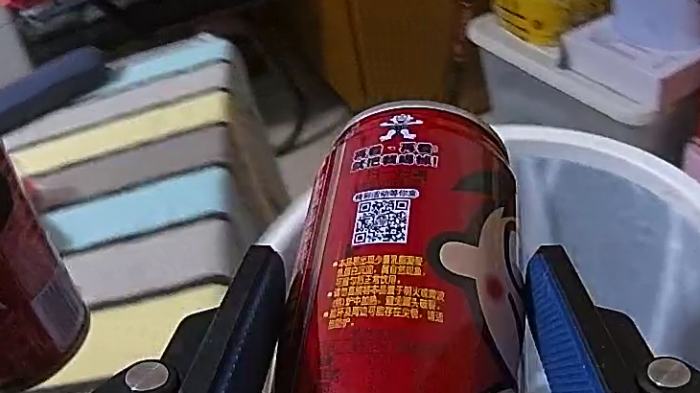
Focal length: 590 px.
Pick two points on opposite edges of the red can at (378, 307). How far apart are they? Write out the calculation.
True span ≈ 4.2 cm
Endpoints: (289, 306), (522, 311)
Span in pixels = √((522 - 289)² + (311 - 306)²) = 233 px
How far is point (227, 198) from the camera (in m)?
0.34
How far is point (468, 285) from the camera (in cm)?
9.9
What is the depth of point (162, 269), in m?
0.29
